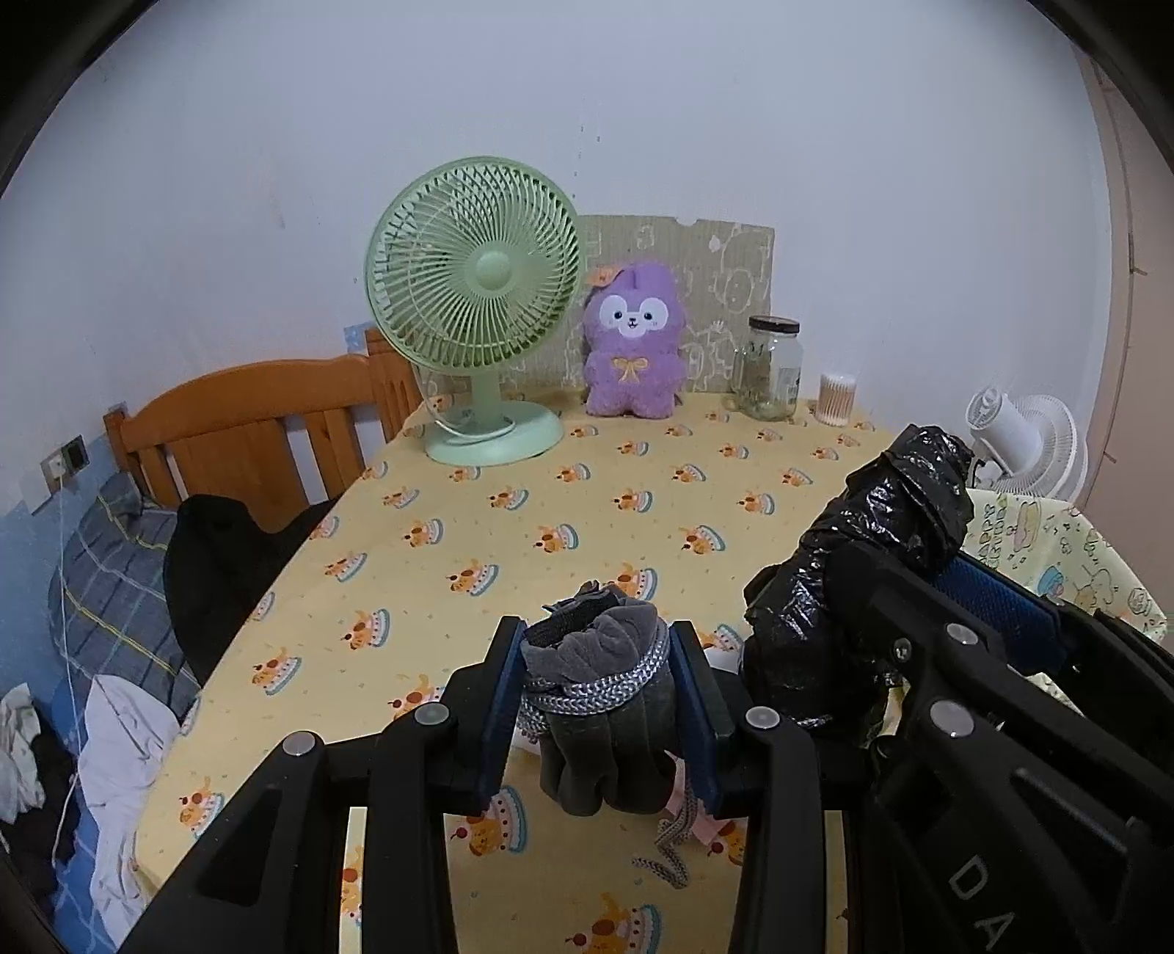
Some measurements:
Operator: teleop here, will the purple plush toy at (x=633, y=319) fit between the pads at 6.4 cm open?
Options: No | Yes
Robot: No
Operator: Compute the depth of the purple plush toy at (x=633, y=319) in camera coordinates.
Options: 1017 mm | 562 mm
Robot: 562 mm
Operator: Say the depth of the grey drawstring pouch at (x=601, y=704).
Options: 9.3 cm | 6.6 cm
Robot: 9.3 cm
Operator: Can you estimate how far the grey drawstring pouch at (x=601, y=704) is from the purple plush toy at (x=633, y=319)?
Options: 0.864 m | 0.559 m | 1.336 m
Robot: 0.559 m
